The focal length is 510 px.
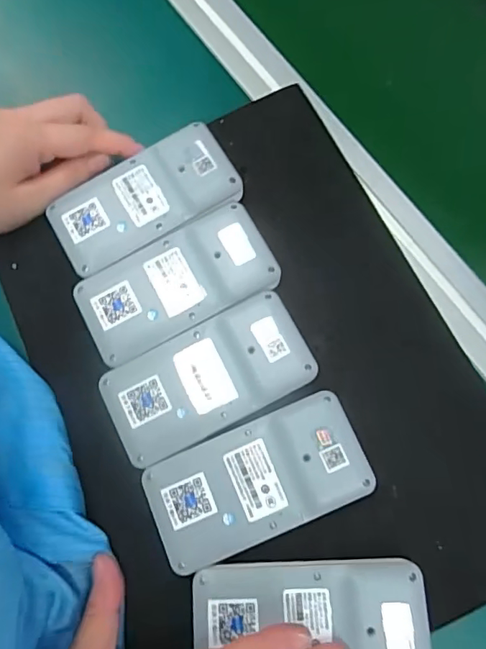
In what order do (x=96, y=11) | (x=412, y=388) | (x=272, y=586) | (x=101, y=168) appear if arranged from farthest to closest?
1. (x=96, y=11)
2. (x=101, y=168)
3. (x=412, y=388)
4. (x=272, y=586)

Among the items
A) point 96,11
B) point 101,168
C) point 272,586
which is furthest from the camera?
point 96,11

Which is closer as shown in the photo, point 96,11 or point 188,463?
point 188,463

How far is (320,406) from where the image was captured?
0.294 m

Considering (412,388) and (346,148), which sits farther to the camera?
(346,148)

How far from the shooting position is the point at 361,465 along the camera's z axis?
282 millimetres

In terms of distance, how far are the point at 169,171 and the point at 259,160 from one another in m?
0.067

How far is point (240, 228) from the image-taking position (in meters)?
0.323

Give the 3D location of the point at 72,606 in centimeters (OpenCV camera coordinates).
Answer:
(-9.7, 16.0, 28.9)

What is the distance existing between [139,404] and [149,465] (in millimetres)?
36

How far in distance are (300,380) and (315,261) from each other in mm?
85

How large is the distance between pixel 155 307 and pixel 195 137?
120mm

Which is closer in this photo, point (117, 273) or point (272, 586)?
point (272, 586)

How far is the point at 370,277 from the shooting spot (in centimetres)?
33.2

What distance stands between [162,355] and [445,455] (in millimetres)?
179

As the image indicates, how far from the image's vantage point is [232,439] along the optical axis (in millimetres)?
297

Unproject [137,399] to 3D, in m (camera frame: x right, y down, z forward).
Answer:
(-0.063, 0.045, 0.306)

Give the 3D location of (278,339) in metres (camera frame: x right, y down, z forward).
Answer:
(0.021, 0.009, 0.301)

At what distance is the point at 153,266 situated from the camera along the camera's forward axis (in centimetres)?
32.7

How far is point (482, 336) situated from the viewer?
322 millimetres

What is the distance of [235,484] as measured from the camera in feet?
0.953

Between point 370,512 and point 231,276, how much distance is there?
16.4 cm

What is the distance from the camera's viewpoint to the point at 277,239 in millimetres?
345
